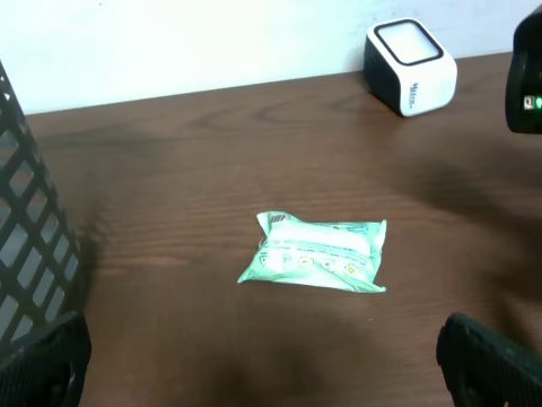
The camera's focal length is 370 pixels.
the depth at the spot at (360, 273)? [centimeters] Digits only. 31.7
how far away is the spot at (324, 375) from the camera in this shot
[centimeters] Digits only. 26.6
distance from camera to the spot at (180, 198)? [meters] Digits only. 0.412
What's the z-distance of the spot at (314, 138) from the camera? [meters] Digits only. 0.475
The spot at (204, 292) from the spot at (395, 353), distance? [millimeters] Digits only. 163
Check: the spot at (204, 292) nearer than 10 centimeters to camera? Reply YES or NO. NO
